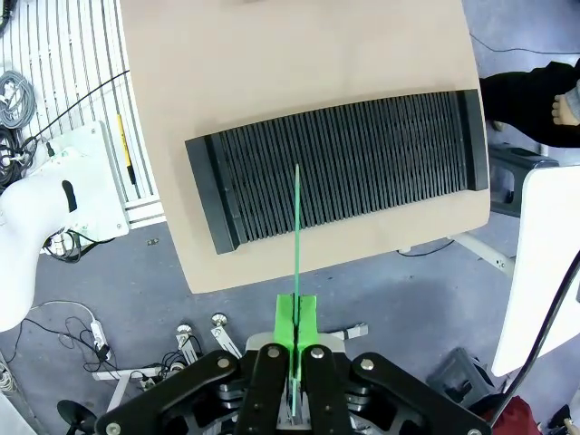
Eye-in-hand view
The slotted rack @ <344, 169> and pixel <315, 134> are 7.1 centimeters apart.
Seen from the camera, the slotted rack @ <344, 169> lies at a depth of 50.0 centimeters.
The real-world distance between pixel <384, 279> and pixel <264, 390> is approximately 163.3 centimeters.
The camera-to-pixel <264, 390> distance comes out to 8.3 centimeters.
